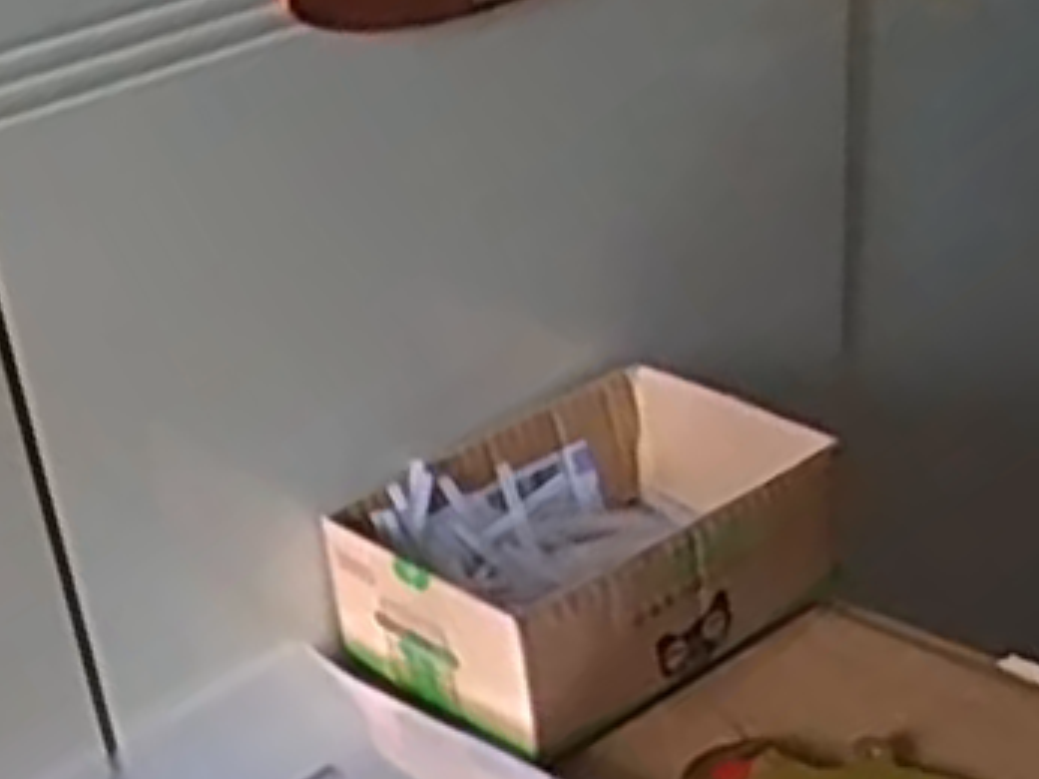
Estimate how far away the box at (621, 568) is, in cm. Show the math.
Edges: (375, 681), (832, 438)
Actual size ≈ 21.6 cm
Apparent size = √((832 - 375)² + (681 - 438)²) = 518 px
Focal length ≈ 1770 px
Depth = focal length · actual size / apparent size = 1770 · 21.6 / 518 = 73.8 cm
